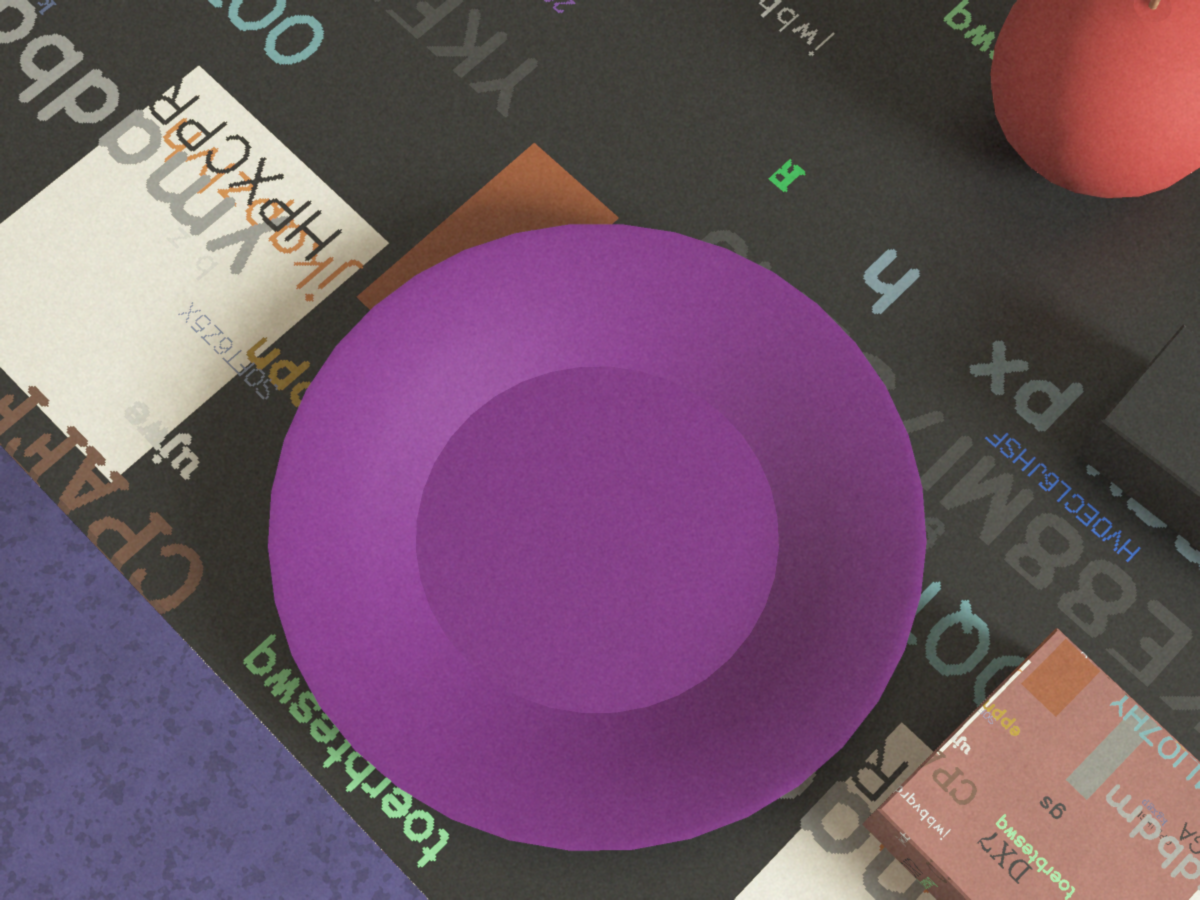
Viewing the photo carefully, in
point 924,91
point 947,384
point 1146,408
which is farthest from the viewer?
point 924,91

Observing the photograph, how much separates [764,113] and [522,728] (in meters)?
0.226

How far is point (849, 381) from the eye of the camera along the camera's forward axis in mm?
534

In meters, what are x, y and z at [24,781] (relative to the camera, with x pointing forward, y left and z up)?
(1.230, 0.409, -0.235)

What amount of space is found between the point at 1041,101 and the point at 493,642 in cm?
23.4

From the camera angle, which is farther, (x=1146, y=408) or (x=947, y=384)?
(x=947, y=384)

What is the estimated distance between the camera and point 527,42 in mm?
597

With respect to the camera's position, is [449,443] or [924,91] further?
[924,91]

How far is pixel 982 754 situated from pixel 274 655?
0.688ft

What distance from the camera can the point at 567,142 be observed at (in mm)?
584

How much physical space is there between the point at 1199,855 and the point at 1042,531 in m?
0.110

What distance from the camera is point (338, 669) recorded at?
0.503 m

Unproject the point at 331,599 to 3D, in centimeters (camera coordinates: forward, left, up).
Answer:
(51.3, 7.9, -4.4)

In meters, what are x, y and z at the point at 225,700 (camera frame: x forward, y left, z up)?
(1.251, 0.270, -0.181)

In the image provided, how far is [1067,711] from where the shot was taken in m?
0.487

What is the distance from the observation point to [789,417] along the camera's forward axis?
539 mm

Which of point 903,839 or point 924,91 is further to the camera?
point 924,91

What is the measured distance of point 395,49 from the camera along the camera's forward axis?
0.596m

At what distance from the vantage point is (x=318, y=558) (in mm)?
516

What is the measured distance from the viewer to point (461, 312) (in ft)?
1.790

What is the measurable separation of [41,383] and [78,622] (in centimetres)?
76.1

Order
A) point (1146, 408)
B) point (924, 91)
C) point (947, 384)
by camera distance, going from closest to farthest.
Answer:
point (1146, 408) → point (947, 384) → point (924, 91)

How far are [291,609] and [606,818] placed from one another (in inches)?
4.33
